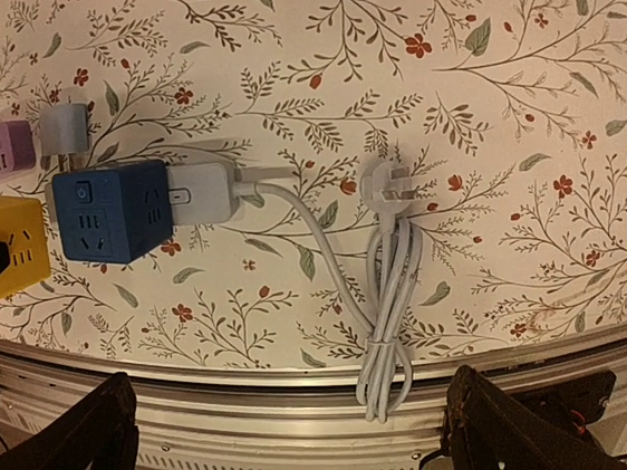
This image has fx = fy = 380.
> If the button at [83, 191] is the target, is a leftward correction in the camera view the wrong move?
no
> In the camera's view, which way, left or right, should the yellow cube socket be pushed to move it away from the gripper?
left
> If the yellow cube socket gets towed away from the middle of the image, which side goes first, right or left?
left
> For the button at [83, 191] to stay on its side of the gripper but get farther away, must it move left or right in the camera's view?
left
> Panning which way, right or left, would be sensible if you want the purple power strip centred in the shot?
left
